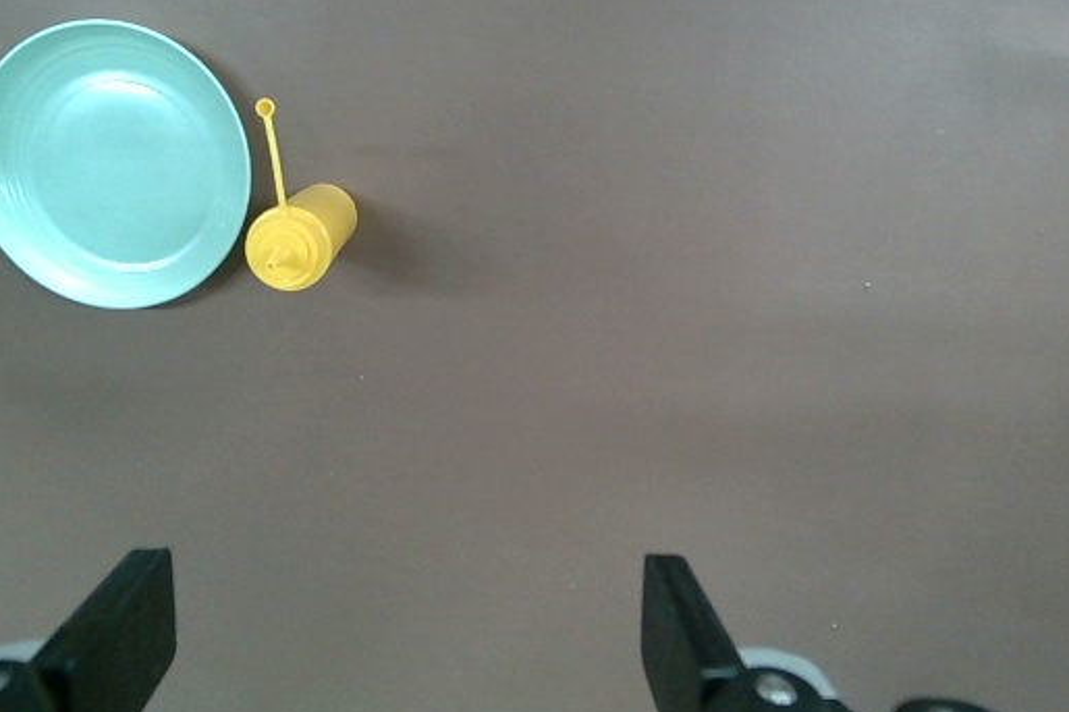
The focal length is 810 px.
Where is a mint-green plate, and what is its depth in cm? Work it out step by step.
Location: (111, 160)
Edges: (108, 21), (108, 306)
Size in pixels = 306 - 21 = 285 px
True size ≈ 19.8 cm
Depth = focal length · true size / size in pixels = 810 · 19.8 / 285 = 56.3 cm
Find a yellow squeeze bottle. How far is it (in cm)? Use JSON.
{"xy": [293, 239], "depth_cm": 43.1}
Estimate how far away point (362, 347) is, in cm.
60.4
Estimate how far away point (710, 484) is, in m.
0.622
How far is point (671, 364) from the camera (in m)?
0.602
